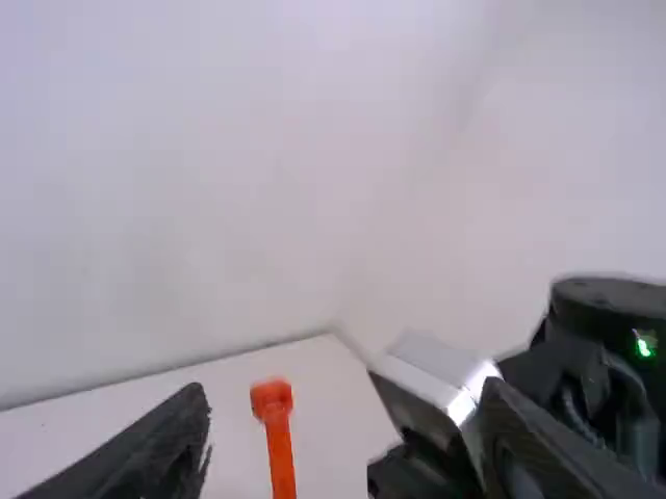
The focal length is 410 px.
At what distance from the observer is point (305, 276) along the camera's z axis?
2.720ft

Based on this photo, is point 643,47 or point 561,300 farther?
point 643,47

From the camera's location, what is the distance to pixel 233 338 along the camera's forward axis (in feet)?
2.55

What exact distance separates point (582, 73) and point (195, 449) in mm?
947

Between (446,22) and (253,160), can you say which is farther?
(446,22)

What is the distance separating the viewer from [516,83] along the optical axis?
0.85m

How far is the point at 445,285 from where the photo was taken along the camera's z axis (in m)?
0.93

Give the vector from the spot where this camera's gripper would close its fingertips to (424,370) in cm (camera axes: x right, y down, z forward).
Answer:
(2.6, 0.3, 3.6)

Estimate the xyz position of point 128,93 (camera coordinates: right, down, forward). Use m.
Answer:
(-0.213, -0.160, 0.401)

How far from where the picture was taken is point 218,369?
742 millimetres

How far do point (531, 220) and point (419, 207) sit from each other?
0.812 feet

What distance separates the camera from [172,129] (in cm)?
45.5

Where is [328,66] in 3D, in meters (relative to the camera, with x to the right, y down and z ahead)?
(-0.019, -0.259, 0.558)

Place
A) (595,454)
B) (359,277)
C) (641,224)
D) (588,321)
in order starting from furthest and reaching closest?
(359,277)
(641,224)
(588,321)
(595,454)

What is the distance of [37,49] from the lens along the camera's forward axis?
13.17 inches

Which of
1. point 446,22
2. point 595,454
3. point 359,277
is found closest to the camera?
point 595,454

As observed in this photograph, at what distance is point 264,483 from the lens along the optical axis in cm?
59.0

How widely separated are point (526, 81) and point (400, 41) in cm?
36.4

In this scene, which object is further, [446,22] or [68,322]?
[446,22]

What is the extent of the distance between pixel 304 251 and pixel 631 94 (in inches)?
26.50

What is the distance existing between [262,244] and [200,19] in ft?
1.15

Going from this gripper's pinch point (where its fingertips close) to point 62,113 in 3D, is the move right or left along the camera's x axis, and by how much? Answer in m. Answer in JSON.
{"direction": "left", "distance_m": 0.258}

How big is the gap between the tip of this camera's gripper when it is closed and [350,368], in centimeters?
92.6

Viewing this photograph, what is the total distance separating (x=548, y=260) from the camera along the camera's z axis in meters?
0.82

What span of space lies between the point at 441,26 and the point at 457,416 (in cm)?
71.4

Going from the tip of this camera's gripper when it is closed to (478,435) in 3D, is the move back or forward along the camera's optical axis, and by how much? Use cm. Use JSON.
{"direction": "forward", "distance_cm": 2.7}

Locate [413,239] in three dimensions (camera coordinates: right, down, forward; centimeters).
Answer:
(17.1, -3.3, 97.5)
